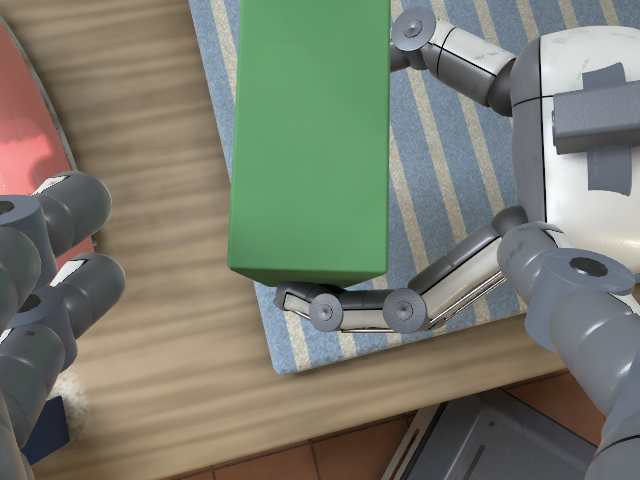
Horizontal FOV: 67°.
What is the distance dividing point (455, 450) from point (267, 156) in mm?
984

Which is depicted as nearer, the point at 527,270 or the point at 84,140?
the point at 527,270

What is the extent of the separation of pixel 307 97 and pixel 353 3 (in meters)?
0.036

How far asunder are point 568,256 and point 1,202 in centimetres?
12.2

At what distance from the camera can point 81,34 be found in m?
0.452

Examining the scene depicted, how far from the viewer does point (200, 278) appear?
428mm

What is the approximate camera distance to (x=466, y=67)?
194 mm

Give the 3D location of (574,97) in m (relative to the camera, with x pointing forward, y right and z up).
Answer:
(0.142, 0.075, 0.042)

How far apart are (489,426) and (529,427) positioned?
0.289ft

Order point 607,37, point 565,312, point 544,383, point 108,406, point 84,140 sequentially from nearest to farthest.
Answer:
point 565,312, point 607,37, point 108,406, point 84,140, point 544,383

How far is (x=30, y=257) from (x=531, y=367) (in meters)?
0.435

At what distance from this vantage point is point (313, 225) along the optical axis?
149mm

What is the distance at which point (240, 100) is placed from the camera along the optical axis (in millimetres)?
153

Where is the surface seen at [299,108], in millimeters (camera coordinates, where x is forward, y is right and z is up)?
(154, -7, 42)

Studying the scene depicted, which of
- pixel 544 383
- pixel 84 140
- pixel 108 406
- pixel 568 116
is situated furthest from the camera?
pixel 544 383

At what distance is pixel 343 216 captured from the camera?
15.0 cm

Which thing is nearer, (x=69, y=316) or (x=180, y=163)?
(x=69, y=316)

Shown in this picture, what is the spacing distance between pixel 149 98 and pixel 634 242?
0.413 m

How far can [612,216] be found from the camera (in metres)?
0.153

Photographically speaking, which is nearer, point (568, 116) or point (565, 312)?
point (565, 312)

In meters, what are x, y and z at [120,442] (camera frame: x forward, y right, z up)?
(0.408, -0.169, -0.172)

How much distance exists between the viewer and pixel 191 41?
1.497 ft

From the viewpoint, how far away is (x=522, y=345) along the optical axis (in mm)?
435
